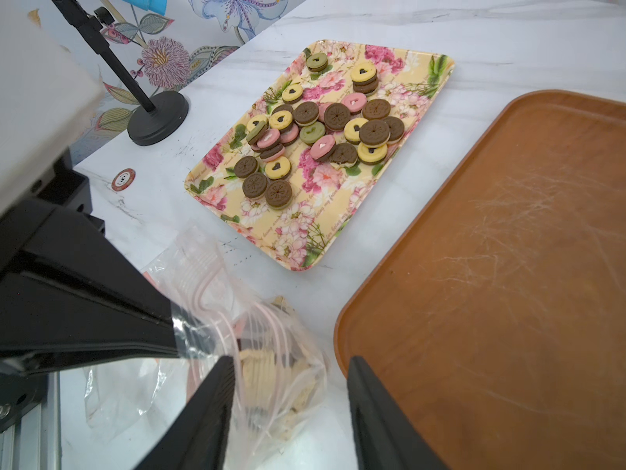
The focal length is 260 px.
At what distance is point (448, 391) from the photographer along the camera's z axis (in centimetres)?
18.3

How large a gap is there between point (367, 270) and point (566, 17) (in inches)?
14.19

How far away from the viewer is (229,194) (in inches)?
12.18

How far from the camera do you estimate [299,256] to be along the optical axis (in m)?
0.251

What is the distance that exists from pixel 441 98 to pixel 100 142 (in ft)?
1.938

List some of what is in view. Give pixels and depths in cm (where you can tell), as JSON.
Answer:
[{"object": "brown tray", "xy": [534, 284], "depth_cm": 20.1}, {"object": "floral tray", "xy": [330, 227], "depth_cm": 25.8}, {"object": "cookies", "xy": [261, 366]}]

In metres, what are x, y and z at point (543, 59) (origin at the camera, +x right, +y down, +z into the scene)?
(0.244, -0.174, 0.295)

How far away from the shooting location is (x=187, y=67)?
49.5 centimetres

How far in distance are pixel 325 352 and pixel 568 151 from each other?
0.843 feet

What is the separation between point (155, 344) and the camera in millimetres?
96

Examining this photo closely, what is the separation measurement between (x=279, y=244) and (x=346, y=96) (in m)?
0.194

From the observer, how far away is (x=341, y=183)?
10.98 inches

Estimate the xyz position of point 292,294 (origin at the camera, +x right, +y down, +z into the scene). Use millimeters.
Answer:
(-19, 49, 238)

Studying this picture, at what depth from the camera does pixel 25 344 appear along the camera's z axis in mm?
71

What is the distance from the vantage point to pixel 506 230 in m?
0.221

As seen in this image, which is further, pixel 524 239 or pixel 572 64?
pixel 572 64

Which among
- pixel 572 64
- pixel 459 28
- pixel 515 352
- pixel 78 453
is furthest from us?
pixel 459 28

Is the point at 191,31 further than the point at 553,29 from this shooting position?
Yes
